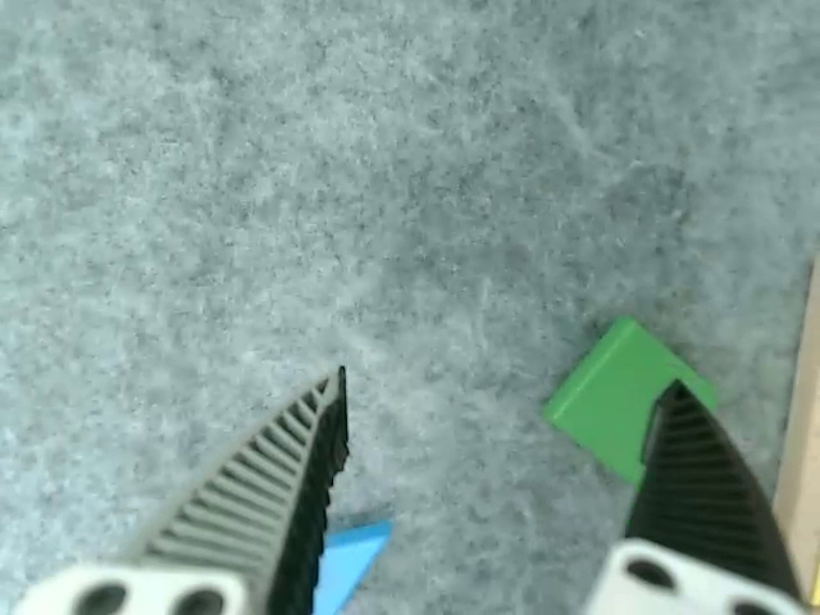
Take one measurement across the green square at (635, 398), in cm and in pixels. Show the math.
Actual size ~ 3.3 cm
Endpoints: (591, 451), (673, 353)
Size in the image = sqrt((673 - 591)**2 + (451 - 353)**2) = 128 px
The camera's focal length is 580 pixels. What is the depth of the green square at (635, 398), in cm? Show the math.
Depth = focal length * actual size / size in the image = 580 * 3.3 / 128 = 15.0 cm
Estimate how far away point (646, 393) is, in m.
0.149
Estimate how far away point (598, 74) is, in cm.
14.2
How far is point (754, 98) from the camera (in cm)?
14.5
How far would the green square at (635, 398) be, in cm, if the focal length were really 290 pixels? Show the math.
Depth = focal length * actual size / size in the image = 290 * 3.3 / 128 = 7.5 cm
